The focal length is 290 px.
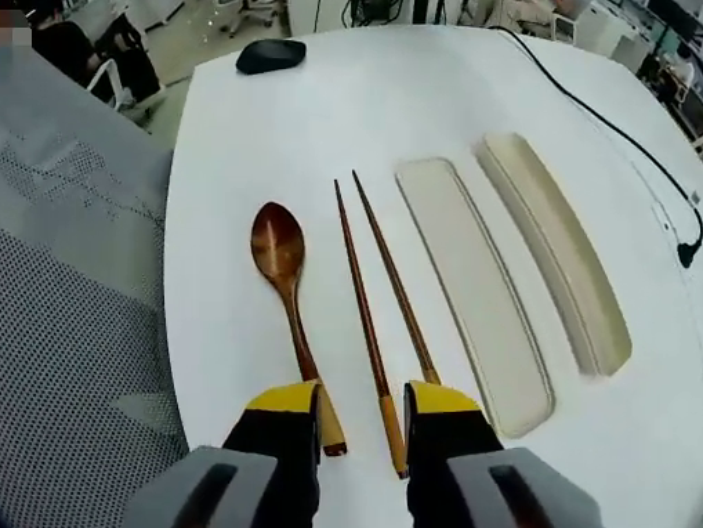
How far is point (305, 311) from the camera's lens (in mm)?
202

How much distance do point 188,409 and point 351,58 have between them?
437 mm

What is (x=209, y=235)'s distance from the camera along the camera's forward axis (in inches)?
8.95

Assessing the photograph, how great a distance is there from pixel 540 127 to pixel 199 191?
1.290 feet

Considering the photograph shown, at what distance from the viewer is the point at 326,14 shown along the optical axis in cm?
145.3

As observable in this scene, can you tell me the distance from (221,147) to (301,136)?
0.286 ft

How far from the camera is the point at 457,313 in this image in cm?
19.8

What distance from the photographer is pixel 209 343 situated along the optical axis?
193 millimetres

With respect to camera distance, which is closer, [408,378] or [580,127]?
[408,378]

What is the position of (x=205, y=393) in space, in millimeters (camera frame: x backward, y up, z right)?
(-179, -95, -106)

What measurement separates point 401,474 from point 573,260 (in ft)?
0.716

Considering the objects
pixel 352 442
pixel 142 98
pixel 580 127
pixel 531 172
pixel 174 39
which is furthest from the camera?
pixel 174 39

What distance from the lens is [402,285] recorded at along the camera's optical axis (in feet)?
0.682

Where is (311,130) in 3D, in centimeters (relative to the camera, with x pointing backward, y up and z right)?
(-27.1, 13.4, -4.1)

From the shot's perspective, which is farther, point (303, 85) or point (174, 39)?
point (174, 39)

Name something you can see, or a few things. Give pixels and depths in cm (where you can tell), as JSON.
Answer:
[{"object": "brown wooden spoon", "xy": [278, 246], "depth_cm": 20.5}, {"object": "black mouse", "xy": [271, 55], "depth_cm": 30.6}, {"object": "black cable", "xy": [604, 118]}, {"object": "white table", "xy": [272, 137], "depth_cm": 26.9}, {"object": "grey mesh chair", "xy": [39, 292]}]

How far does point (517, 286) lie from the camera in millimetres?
204

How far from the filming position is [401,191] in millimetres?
240
